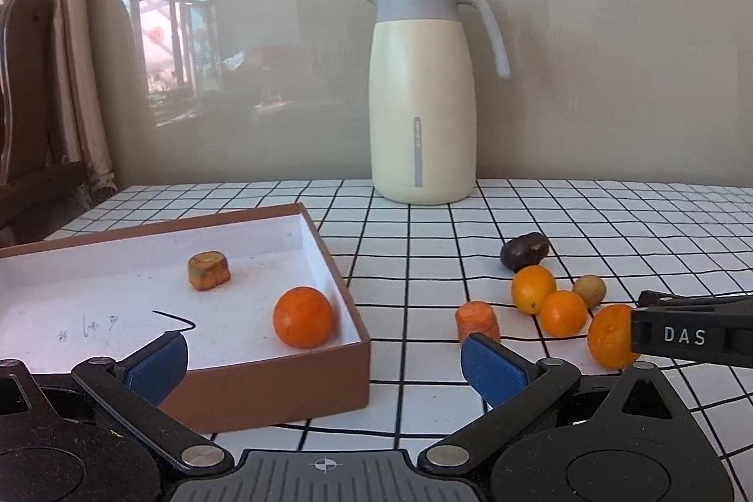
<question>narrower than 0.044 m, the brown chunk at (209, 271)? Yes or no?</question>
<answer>Yes</answer>
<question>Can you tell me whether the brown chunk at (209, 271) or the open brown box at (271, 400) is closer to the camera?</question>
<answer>open brown box</answer>
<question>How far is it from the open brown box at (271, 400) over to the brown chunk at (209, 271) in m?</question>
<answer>0.152</answer>
